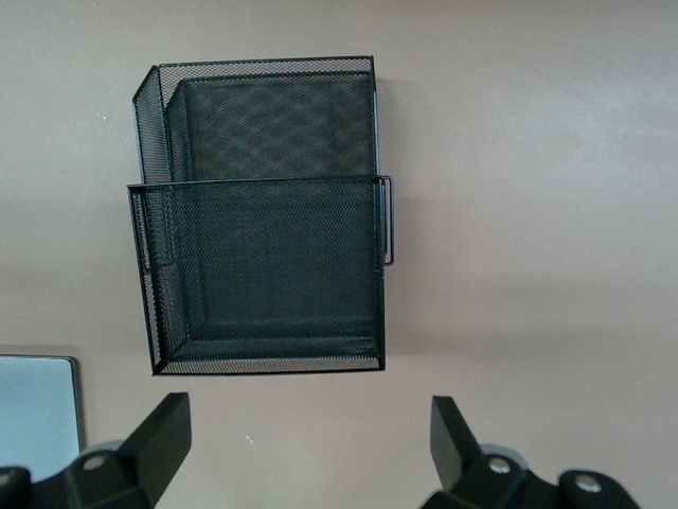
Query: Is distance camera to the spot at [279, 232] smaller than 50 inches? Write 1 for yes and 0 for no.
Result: 1
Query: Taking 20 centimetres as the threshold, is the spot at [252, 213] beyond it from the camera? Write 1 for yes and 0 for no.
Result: 1
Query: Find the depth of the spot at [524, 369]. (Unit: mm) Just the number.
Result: 577
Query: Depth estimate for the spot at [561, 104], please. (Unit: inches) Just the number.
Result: 20.4
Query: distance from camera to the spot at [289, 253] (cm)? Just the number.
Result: 54.9
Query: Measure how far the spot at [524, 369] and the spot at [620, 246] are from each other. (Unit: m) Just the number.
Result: 0.210
